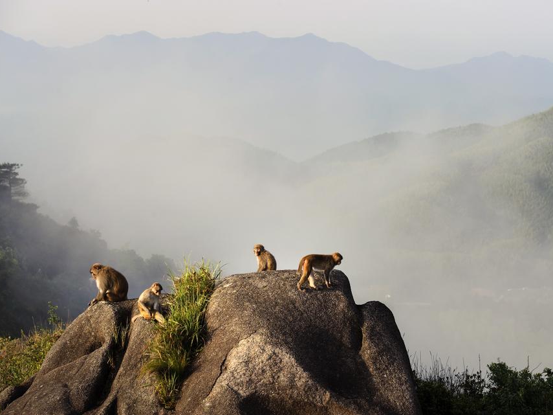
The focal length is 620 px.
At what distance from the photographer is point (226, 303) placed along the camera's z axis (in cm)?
1213

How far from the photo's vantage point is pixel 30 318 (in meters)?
67.0

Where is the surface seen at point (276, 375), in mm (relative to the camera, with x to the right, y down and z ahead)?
(0, 2966, 10859)

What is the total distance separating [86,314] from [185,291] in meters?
2.33

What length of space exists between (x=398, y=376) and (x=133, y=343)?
518 cm

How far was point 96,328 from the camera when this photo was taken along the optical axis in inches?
514

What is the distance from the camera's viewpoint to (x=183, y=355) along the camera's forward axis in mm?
11670

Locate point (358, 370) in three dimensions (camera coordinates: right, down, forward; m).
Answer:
(1.53, 3.03, 11.48)

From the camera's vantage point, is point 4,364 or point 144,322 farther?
point 4,364

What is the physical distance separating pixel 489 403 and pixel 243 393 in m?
8.71

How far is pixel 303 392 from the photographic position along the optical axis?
422 inches

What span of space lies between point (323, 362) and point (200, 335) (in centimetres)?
247

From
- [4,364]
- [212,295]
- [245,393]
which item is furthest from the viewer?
[4,364]

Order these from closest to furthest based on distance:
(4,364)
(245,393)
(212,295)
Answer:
(245,393) < (212,295) < (4,364)

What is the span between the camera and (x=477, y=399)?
16.8 metres

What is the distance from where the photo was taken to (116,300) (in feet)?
44.5

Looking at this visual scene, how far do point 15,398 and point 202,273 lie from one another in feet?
15.7

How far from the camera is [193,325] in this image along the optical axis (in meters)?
12.0

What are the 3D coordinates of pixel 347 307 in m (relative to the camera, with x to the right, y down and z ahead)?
(1.39, 1.97, 12.06)

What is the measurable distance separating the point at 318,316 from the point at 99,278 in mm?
4910

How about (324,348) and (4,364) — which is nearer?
(324,348)

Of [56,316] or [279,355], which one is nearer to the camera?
[279,355]

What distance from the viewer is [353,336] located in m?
11.9
